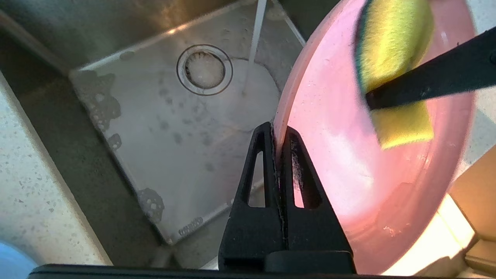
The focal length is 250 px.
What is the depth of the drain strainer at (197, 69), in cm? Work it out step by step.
True size ≈ 11.7 cm
Endpoints: (176, 69), (232, 69)
Size in pixels = 232 - 176 = 56 px
Distance = focal length · true size / size in pixels = 250 · 11.7 / 56 = 52.2 cm
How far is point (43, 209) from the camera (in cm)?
24.1
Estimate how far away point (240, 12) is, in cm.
58.1
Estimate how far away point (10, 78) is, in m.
0.283
